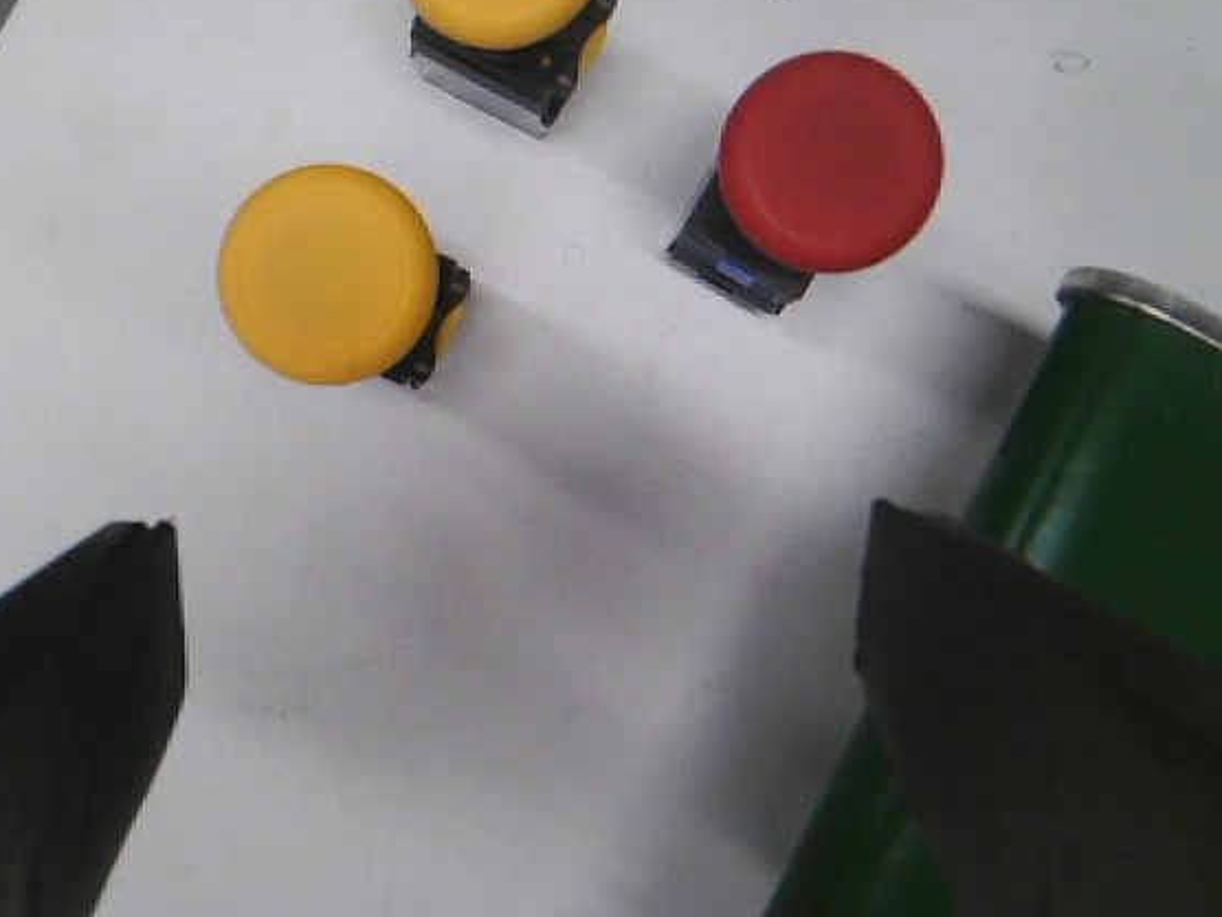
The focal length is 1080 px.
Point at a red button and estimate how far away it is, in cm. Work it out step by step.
Position in the image: (829, 148)
Endpoints: (719, 161), (941, 161)
Size in the image = 941 - 719 = 222 px
Real size ≈ 3.8 cm
Distance from the camera = focal length × real size / size in the image = 1080 × 3.8 / 222 = 18.5 cm
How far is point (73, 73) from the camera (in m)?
0.265
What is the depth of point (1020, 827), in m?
0.085
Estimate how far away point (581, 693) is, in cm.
25.6
